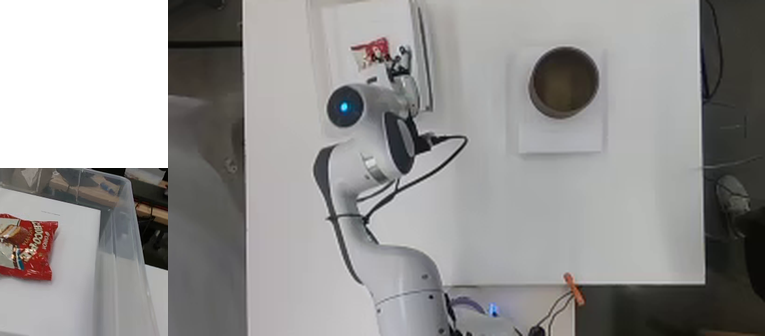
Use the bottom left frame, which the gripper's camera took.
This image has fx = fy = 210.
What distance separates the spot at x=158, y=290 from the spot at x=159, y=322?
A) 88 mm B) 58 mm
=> A)
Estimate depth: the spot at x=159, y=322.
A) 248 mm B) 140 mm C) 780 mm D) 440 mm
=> D)
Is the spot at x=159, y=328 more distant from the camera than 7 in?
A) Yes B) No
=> A)
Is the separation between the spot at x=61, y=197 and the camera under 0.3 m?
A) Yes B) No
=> B)
